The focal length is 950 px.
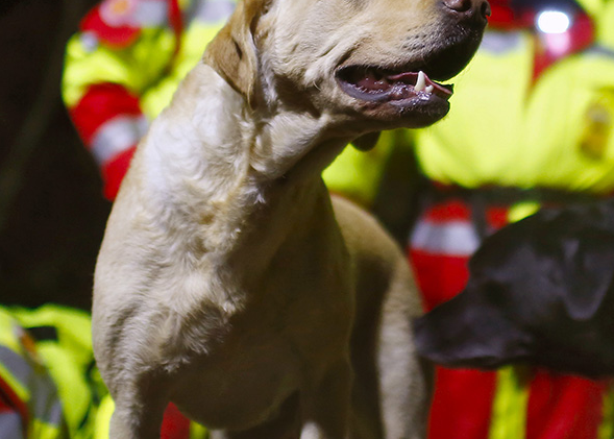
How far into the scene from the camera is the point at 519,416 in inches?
124

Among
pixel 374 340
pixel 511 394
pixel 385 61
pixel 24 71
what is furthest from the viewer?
pixel 24 71

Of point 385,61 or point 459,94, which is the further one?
point 459,94

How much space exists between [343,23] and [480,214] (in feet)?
5.22

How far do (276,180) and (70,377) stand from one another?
1.37 m

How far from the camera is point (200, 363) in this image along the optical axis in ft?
6.14

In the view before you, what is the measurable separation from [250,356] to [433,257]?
1448 mm

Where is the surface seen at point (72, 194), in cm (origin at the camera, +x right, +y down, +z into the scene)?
(-127, -13, 511)

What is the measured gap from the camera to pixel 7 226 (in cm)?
516

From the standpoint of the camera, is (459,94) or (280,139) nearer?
(280,139)

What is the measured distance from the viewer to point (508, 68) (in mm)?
3282

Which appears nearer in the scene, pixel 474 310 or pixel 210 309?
pixel 210 309

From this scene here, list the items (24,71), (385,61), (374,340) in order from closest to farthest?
(385,61), (374,340), (24,71)

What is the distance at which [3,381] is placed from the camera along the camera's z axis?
253cm

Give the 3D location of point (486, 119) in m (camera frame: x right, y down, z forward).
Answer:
(0.60, -0.34, 3.21)

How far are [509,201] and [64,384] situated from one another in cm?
155

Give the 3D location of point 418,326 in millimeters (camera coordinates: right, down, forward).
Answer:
(277, 267, 2378)

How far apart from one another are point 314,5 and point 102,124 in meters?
1.32

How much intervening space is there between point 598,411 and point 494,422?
1.09 feet

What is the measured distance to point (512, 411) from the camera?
10.4 ft

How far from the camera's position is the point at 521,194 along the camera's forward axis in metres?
3.20

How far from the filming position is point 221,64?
1724mm

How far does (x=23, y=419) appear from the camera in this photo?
256 centimetres
